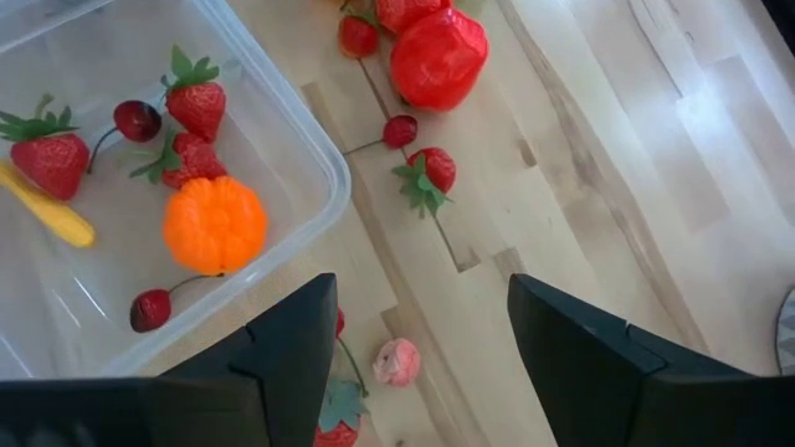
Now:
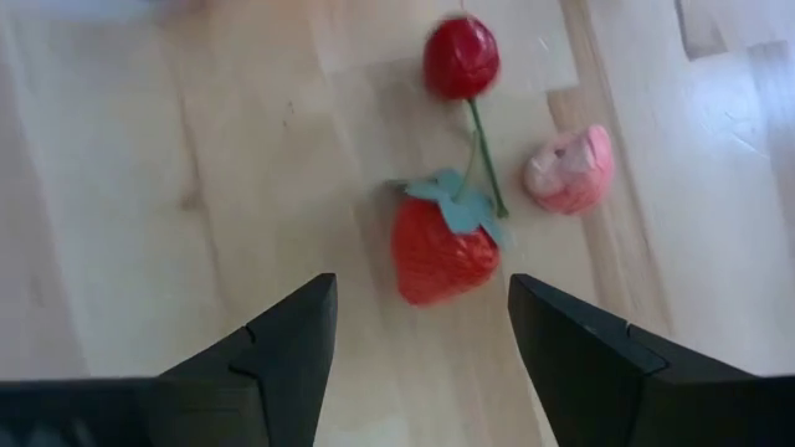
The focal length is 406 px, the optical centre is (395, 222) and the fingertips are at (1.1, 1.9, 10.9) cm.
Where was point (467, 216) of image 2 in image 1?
[334, 416]
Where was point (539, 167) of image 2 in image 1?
[376, 368]
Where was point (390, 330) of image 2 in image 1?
out of view
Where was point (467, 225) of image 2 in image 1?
[332, 424]
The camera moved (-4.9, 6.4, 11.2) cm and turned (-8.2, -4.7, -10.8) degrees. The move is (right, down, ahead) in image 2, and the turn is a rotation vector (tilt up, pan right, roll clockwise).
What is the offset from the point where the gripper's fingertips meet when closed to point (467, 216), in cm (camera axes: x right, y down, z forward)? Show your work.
Match in image 1: (334, 416)
Lens distortion: small
Without the rotation = (334, 416) rotated by (8.2, 4.7, 10.8) degrees = (342, 337)
Shift in x = 342 - 467 = -125 px
Pixels from centre = 342 - 395 = -53 px
Depth = (focal length * move right - pixels from centre * move ahead) / shift = (406 * (-4.9) - (-53) * 11.2) / (-125) = (-1989.4 - (-593.6)) / (-125) = -1395.8 / (-125) = 11.2 cm
Right of the camera = (x - centre x) * depth / focal length = (467 - 395) * 11.2 / 406 = 2.0 cm
Down from the camera = (y - centre y) * depth / focal length = (216 - 222) * 11.2 / 406 = -0.2 cm
Offset = (right, down, depth) - fingertips = (2.0, -0.2, 11.2) - (1.1, 1.9, 10.9) = (0.9, -2.1, 0.3) cm
Is that point where the fingertips would close? maybe
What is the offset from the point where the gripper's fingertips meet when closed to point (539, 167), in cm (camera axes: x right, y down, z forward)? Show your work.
Match in image 1: (376, 368)
Lens distortion: small
Without the rotation = (376, 368) rotated by (8.2, 4.7, 10.8) degrees = (389, 302)
Shift in x = 389 - 539 = -150 px
Pixels from centre = 389 - 395 = -6 px
Depth = (focal length * move right - pixels from centre * move ahead) / shift = (406 * (-4.9) - (-6) * 11.2) / (-150) = (-1989.4 - (-67.2)) / (-150) = -1922.2 / (-150) = 12.8 cm
Right of the camera = (x - centre x) * depth / focal length = (539 - 395) * 12.8 / 406 = 4.5 cm
Down from the camera = (y - centre y) * depth / focal length = (167 - 222) * 12.8 / 406 = -1.7 cm
Offset = (right, down, depth) - fingertips = (4.5, -1.7, 12.8) - (1.1, 1.9, 10.9) = (3.4, -3.6, 1.9) cm
Is that point where the fingertips would close? no
